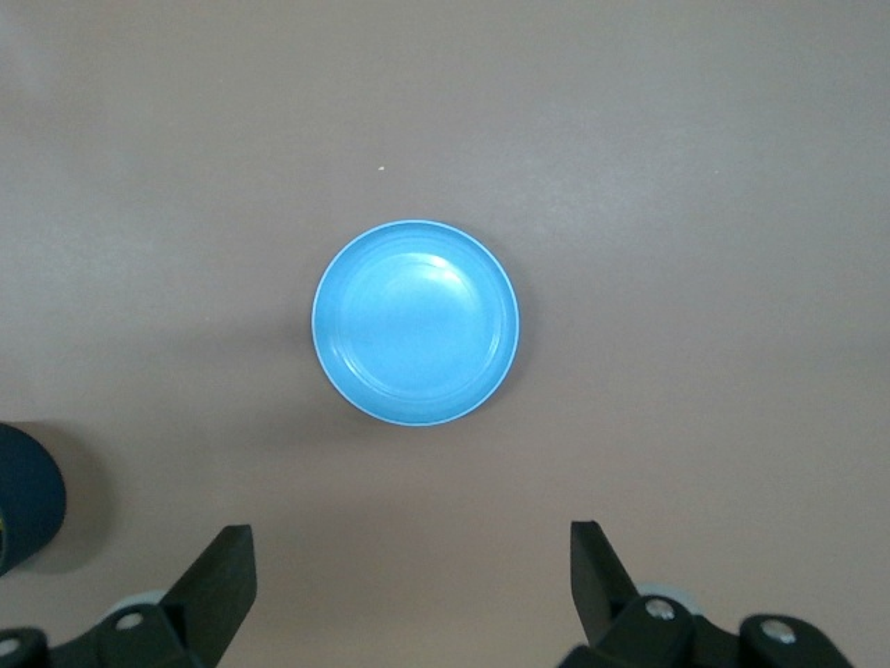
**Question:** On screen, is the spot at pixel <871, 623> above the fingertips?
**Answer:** no

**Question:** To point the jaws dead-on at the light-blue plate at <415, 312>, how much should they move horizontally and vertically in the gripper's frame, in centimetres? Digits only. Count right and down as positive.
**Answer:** (-1.8, -4.1)

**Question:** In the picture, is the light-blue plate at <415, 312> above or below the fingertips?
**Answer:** above

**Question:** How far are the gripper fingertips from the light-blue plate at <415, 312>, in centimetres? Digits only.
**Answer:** 37.2

